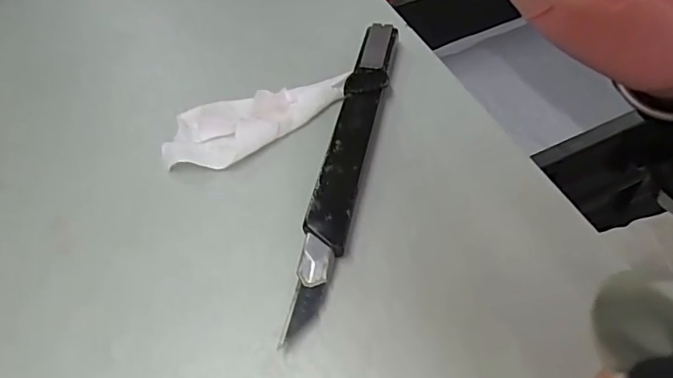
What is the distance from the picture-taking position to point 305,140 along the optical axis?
205mm

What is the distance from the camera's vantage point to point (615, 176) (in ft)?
2.101

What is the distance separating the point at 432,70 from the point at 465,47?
28.32 inches

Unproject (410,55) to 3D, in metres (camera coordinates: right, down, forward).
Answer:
(0.035, -0.063, 0.234)

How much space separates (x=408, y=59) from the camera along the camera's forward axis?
232 mm

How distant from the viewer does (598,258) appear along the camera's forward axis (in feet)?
0.496

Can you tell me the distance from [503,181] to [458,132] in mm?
30

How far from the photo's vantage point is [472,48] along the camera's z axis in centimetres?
89.3

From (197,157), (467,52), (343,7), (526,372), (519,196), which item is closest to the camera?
(526,372)

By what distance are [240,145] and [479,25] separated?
0.801m

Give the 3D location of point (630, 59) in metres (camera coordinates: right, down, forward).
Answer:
(0.095, -0.042, 0.160)

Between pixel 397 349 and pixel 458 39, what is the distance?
83.2 centimetres

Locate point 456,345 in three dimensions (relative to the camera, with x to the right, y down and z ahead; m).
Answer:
(0.035, 0.045, 0.142)

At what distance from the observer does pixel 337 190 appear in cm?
17.2

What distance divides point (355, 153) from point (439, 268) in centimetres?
5.3

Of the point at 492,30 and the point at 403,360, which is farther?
the point at 492,30

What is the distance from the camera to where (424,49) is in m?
0.237

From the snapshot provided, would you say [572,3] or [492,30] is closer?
[572,3]

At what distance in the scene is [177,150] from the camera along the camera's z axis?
20.1cm

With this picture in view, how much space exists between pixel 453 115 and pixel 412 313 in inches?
3.65

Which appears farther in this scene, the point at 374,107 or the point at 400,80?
the point at 400,80

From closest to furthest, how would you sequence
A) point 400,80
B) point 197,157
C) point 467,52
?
1. point 197,157
2. point 400,80
3. point 467,52

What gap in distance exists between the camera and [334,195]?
171mm
